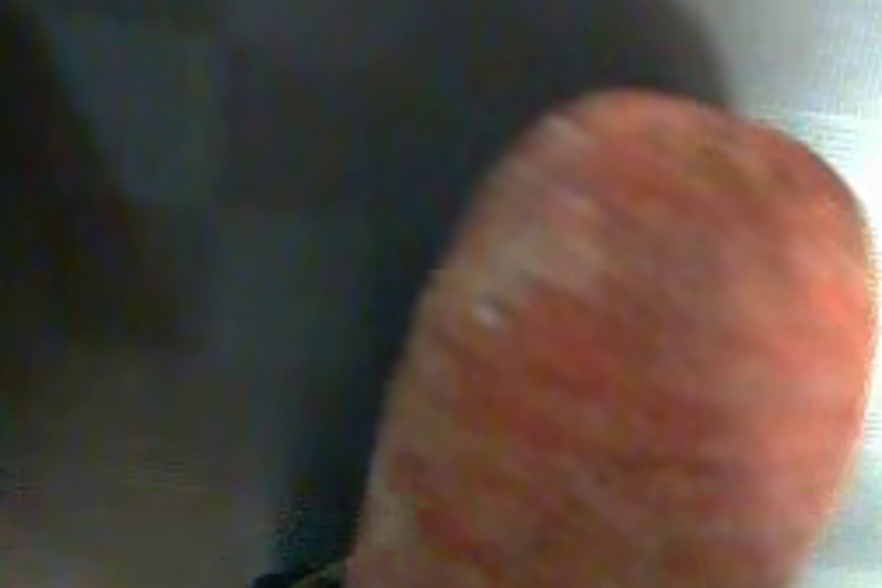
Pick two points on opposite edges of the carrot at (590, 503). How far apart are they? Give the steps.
Real size ≈ 2.6 cm
Edges: (384, 440), (795, 567)
Size in the image = sqrt((795 - 384)^2 + (567 - 440)^2) = 430 px
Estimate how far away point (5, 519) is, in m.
0.09
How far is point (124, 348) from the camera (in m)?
0.09
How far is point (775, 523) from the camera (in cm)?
6.6
